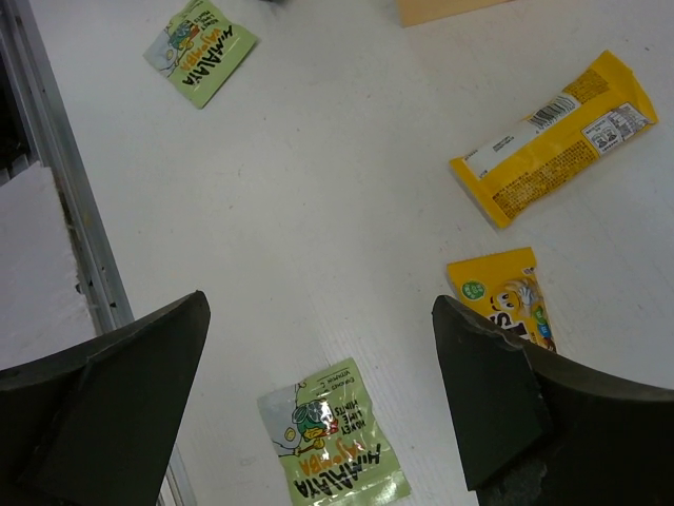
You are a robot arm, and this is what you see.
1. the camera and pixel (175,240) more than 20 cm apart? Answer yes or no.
yes
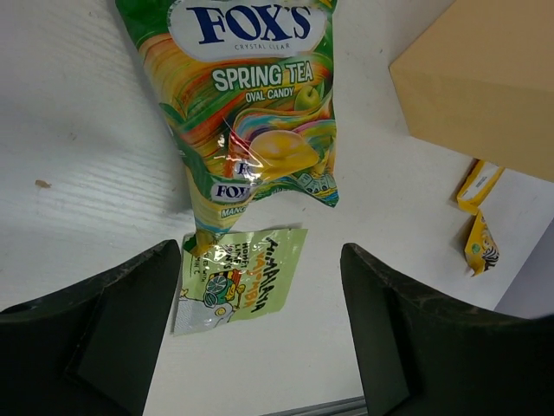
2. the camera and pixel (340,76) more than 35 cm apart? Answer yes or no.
no
